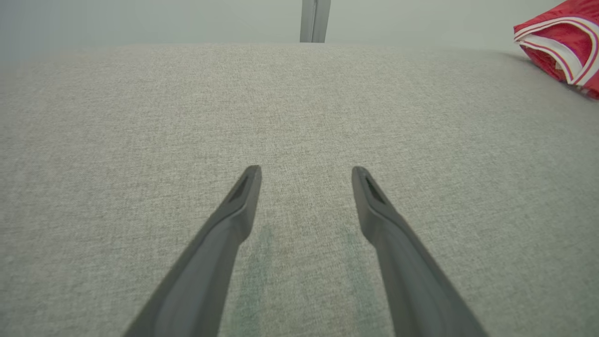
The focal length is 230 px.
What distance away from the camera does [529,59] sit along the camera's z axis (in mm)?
423

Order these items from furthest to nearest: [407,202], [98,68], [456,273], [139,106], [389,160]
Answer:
[98,68], [139,106], [389,160], [407,202], [456,273]

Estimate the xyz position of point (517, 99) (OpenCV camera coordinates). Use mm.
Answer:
(266, -74, 266)

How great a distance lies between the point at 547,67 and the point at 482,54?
0.337 ft

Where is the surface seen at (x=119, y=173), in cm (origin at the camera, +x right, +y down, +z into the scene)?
(-11.9, 0.9, 14.7)

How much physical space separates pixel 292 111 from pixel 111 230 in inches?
6.01

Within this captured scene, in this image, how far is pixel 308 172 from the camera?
0.159 metres

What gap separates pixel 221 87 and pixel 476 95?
0.284 metres

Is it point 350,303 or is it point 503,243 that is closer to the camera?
point 350,303

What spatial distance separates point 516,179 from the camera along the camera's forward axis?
17.3 centimetres

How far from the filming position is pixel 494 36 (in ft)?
2.492

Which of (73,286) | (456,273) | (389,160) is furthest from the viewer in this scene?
(389,160)

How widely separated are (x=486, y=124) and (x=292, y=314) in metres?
0.243

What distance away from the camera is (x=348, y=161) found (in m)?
0.170

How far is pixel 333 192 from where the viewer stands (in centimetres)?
15.0

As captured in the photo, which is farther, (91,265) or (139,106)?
(139,106)

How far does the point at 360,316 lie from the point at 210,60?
289 mm

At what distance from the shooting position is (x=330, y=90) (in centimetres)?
23.5

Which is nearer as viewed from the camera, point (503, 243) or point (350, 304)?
point (350, 304)

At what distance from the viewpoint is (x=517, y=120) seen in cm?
23.0

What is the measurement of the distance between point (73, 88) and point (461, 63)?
19.30 inches

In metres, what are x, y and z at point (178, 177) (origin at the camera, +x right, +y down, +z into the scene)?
(-0.080, 0.011, 0.149)

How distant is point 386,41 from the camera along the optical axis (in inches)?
27.40
